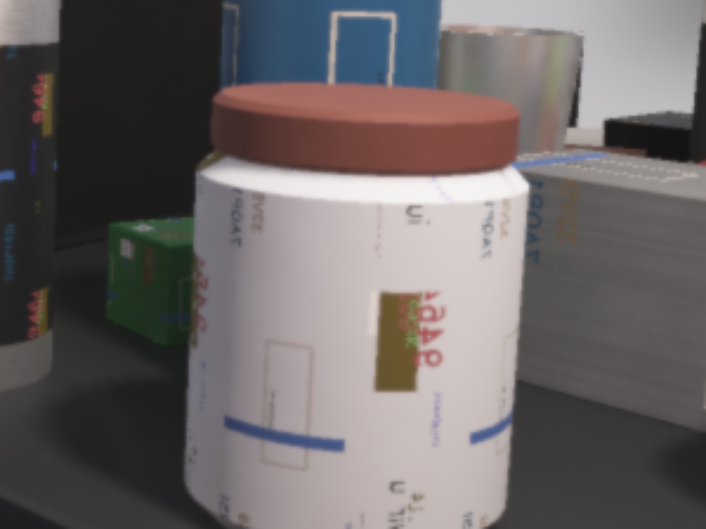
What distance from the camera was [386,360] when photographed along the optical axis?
35.6cm

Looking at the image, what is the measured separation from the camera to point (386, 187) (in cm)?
35.0

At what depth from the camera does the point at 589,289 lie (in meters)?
0.512

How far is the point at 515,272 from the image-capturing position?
0.377 m

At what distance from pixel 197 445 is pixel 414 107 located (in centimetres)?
10.2

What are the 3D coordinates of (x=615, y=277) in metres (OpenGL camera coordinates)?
(0.085, -0.004, -0.505)

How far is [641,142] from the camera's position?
98.2 centimetres

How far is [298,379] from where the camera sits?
0.358 metres

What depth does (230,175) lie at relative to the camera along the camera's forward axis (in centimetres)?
36.4

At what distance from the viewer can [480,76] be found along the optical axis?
2.253ft

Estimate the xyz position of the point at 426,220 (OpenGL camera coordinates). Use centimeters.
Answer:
(1.7, 1.0, -35.1)

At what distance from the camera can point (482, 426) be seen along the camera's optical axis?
37.4 centimetres

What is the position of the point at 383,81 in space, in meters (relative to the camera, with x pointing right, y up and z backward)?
(0.009, 0.055, -0.454)
